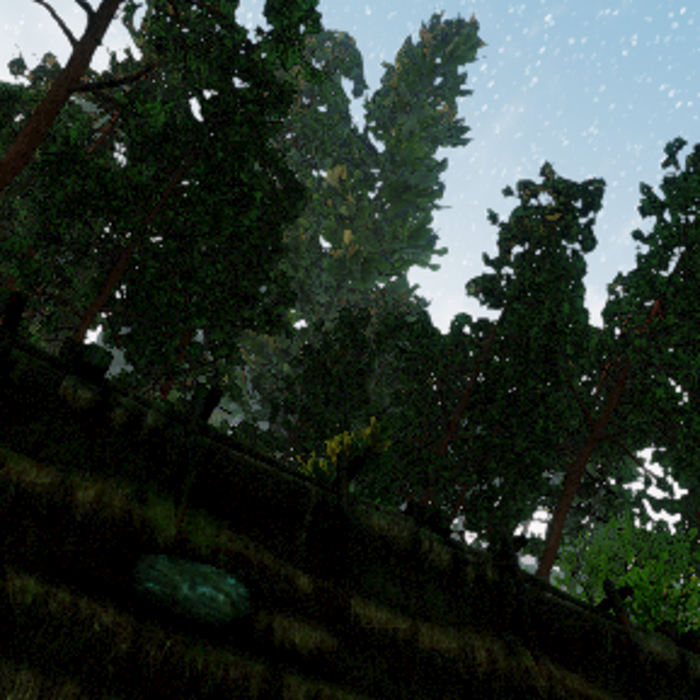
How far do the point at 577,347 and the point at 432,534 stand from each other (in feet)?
140

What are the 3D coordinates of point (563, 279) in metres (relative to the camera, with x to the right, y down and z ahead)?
(13.47, -4.17, 48.49)

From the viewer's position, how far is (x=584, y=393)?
52.4 meters

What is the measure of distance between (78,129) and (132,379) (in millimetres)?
14288

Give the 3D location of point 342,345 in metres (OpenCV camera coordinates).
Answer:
(-0.30, -0.07, 49.63)

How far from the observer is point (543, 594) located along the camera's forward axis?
858cm

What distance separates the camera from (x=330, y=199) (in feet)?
254

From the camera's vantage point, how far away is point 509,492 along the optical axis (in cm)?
4110

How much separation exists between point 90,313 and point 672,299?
32.7m

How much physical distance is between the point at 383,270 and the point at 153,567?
247 feet

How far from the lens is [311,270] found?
7746 cm

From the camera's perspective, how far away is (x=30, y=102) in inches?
2056

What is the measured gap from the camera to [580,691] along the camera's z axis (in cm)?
769

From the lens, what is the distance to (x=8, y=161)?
39078 mm

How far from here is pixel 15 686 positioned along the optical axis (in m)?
4.80

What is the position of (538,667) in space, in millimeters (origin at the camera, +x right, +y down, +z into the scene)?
(1963, 3289, 7600)

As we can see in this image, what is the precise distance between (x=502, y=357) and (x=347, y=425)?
432 inches
